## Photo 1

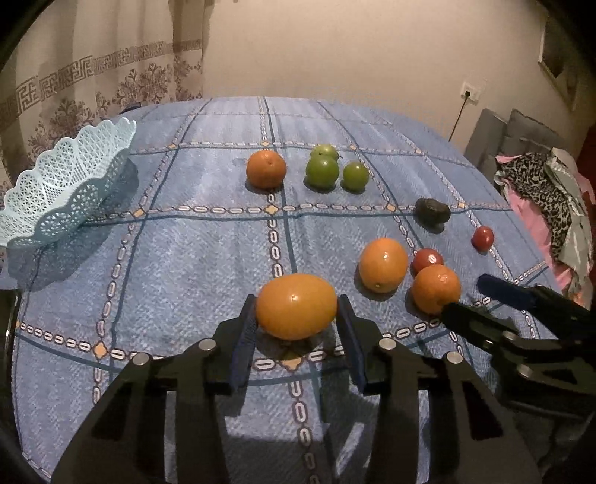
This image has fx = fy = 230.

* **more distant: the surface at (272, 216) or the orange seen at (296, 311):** The surface at (272, 216)
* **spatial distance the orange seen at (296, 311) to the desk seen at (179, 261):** 10.0 centimeters
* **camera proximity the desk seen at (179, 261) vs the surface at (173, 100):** The desk seen at (179, 261)
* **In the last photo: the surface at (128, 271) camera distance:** 13.6 centimeters
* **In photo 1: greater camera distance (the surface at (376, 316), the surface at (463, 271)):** The surface at (463, 271)
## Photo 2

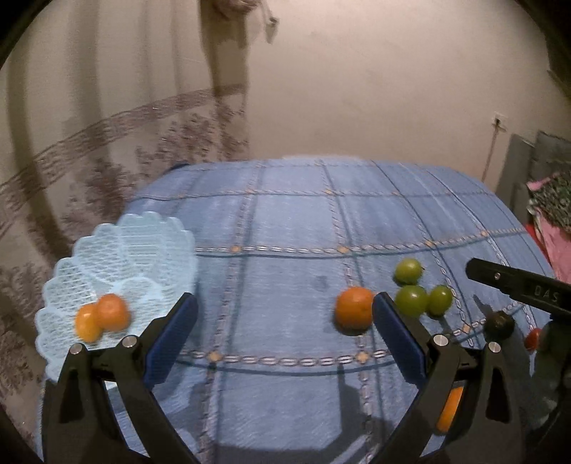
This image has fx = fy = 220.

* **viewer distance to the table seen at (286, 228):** 28.1 centimeters
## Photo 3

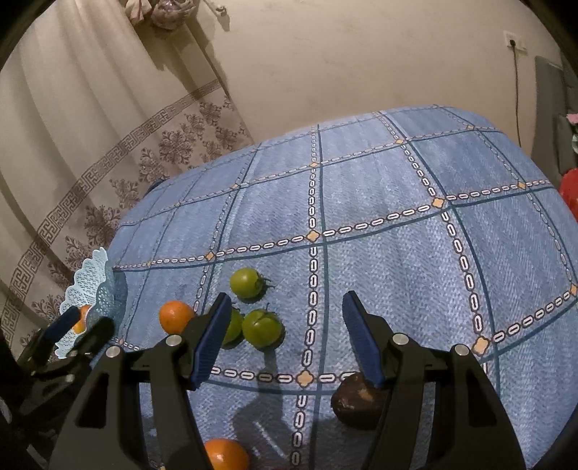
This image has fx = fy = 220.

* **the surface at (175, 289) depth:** 23.9 centimeters
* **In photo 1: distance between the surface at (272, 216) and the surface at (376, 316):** 11.7 centimeters
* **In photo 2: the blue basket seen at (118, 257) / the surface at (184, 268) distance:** 11.9 centimeters
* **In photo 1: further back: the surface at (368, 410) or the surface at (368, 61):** The surface at (368, 61)
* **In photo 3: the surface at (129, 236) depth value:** 38.5 centimeters
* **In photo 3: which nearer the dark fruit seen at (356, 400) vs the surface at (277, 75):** The dark fruit seen at (356, 400)
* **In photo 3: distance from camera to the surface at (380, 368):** 6.3 centimeters
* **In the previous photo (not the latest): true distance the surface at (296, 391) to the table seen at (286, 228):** 19.2 centimeters
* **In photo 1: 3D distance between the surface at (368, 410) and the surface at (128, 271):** 18.7 centimeters
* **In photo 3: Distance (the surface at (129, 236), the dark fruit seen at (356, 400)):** 48.1 centimeters
